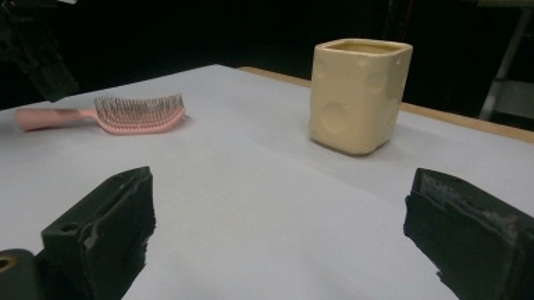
[request] How wide is the cup near (360,65), for grasping purposes?
[reply] Close to 9.5cm.
[request] Please give distance of the cup near (360,65) from the brush near (124,115).
[reply] Roughly 30.9cm in a straight line.
[request] Which one is deeper in the image, the cup near (360,65) or the brush near (124,115)?
[reply] The brush is farther.
